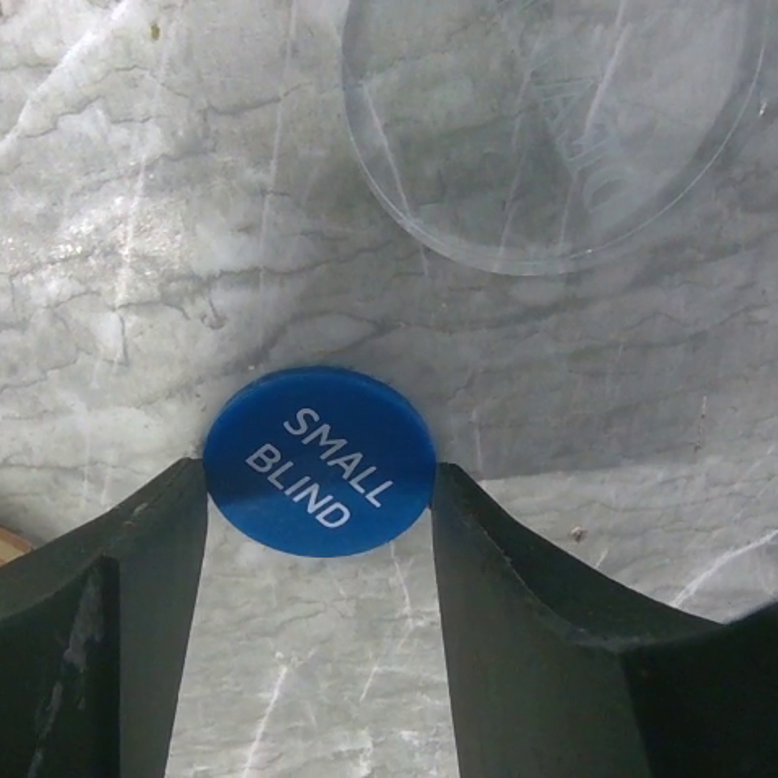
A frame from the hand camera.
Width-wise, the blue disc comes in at 4.8 cm.
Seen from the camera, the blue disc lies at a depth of 14.2 cm.
